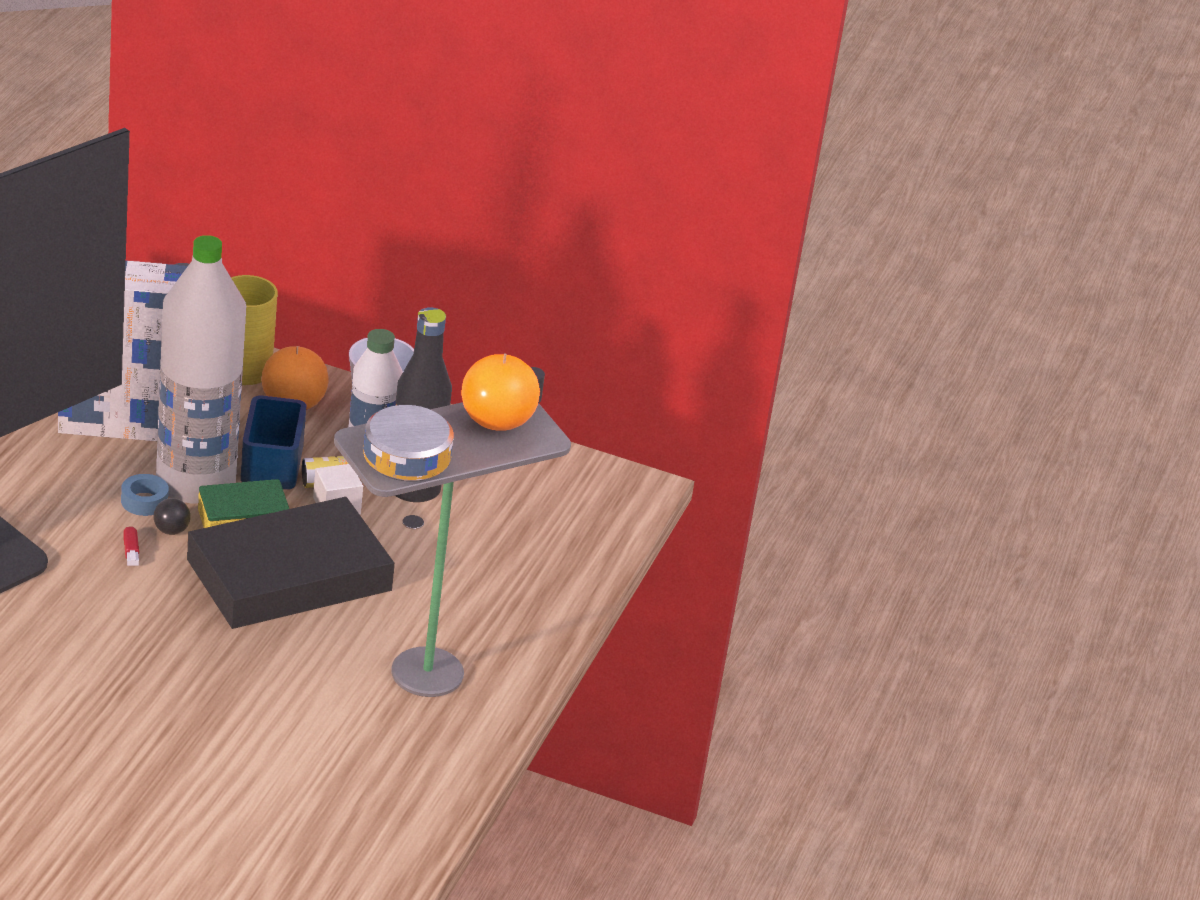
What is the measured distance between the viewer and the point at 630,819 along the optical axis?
415.2 centimetres

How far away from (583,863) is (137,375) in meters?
1.072

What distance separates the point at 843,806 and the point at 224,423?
130.9 cm

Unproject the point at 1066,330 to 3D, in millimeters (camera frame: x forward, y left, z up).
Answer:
(5286, -812, 208)

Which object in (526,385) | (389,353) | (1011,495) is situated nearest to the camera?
(526,385)

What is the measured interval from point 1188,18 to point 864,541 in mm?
2067

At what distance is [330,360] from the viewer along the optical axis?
394.8 centimetres

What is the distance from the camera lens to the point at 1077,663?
14.902ft

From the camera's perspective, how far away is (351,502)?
333.4cm

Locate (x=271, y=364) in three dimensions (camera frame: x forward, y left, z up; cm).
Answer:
(346.0, 37.4, 9.7)

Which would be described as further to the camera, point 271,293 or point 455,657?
point 271,293

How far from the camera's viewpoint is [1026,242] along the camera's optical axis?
18.076 ft

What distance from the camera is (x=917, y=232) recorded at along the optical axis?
5.493 metres

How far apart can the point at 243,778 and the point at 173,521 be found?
381 millimetres

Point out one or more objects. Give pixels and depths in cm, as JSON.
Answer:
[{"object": "cube", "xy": [338, 485], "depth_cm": 332.0}, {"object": "can", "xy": [408, 443], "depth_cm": 289.7}]

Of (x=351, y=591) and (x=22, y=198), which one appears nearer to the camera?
(x=22, y=198)

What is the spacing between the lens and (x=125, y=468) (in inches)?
132.62

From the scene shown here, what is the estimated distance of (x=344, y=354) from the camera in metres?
3.935
